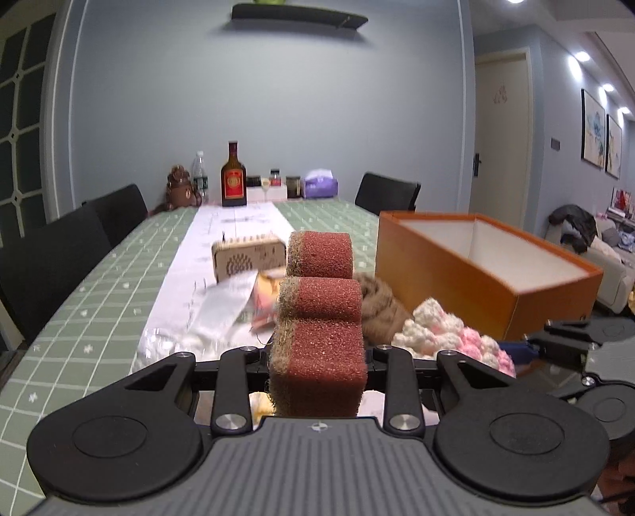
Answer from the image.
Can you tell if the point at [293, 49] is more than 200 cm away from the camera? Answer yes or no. No.
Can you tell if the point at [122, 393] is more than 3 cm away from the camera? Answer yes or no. Yes.
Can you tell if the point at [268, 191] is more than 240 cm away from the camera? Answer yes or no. No.
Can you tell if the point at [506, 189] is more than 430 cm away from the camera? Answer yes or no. No.
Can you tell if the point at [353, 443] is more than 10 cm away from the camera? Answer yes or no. No.
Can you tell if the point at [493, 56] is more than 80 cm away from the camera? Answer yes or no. Yes.
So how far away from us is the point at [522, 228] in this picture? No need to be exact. ~213 cm.
